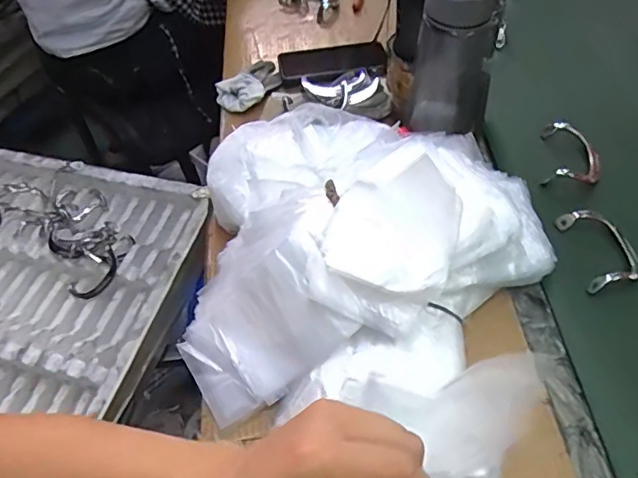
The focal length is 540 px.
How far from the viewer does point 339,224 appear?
48.3 cm

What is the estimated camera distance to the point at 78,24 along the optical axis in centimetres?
97.1

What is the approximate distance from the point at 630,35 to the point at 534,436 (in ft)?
2.143

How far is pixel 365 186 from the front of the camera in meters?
0.498

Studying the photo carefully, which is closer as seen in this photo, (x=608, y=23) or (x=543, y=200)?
(x=543, y=200)

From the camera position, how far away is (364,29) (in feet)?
2.903

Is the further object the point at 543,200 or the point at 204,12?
the point at 204,12

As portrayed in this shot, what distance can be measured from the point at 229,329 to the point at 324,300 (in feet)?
0.347

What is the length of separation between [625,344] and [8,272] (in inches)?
35.77

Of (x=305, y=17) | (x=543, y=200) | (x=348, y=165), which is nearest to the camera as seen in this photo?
(x=348, y=165)

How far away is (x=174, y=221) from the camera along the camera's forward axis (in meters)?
0.949

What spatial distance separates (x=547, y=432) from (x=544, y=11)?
0.695 m

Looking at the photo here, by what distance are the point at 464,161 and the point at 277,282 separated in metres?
0.228

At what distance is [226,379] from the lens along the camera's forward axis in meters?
0.507

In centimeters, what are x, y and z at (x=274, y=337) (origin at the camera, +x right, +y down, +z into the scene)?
(-4.1, 9.1, 49.8)

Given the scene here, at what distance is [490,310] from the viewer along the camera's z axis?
552 millimetres

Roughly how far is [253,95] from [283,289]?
366mm

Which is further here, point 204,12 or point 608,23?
point 204,12

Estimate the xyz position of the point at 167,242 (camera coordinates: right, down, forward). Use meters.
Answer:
(-0.254, 0.006, 0.900)

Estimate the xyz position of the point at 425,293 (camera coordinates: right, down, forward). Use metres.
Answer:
(0.091, 0.047, 0.457)

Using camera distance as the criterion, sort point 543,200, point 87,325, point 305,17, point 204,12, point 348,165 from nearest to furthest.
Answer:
point 348,165 < point 543,200 < point 87,325 < point 305,17 < point 204,12

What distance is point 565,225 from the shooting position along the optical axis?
1.978ft

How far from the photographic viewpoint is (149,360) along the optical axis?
79.4 centimetres
